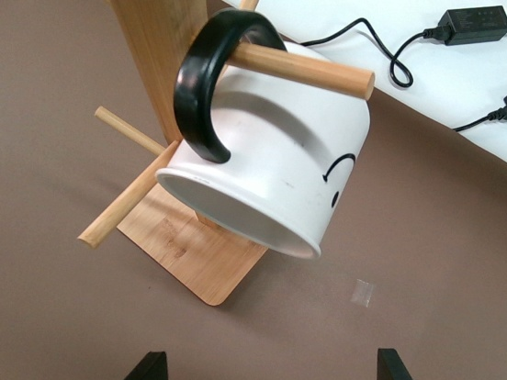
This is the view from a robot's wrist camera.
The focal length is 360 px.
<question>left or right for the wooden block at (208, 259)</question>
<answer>left</answer>
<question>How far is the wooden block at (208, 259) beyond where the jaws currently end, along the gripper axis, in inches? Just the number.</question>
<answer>9.8</answer>
